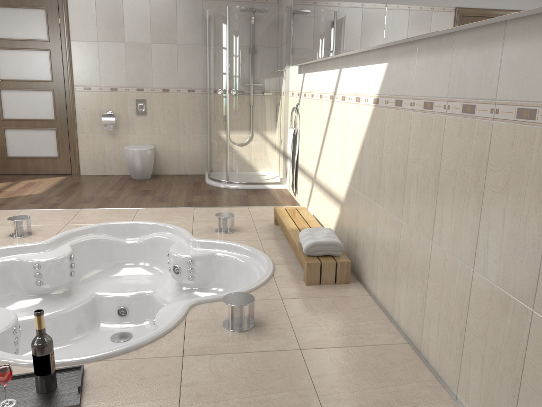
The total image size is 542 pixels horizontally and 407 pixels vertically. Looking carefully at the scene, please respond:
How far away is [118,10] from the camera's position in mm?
5414

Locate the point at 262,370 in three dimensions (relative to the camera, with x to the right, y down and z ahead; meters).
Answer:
(-0.03, 0.66, 1.87)

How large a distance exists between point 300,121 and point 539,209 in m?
3.29

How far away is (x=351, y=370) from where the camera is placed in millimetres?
1882

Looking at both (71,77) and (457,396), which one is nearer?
(457,396)

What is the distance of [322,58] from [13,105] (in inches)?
160

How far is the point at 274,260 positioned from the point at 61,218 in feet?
6.48

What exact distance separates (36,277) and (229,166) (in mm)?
2514

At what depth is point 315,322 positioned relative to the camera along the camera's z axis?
226 cm

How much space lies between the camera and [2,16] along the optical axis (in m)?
5.29

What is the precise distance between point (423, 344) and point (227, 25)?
3.91 meters

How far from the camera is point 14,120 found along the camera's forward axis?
5.55m

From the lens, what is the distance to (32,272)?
3.13m

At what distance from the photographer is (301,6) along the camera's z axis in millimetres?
3964

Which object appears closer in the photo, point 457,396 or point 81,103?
point 457,396

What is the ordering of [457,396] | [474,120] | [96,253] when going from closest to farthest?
1. [474,120]
2. [457,396]
3. [96,253]

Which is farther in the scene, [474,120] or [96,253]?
[96,253]

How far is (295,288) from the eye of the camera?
2.64 meters

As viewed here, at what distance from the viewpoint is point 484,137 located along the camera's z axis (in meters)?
1.54

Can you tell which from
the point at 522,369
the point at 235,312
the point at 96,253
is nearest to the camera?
the point at 522,369

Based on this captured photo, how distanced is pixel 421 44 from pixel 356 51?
0.67 m

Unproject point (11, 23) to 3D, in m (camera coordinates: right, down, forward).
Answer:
(-2.94, -2.04, 5.32)

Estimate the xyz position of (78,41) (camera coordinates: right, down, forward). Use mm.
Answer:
(-2227, -1872, 5434)
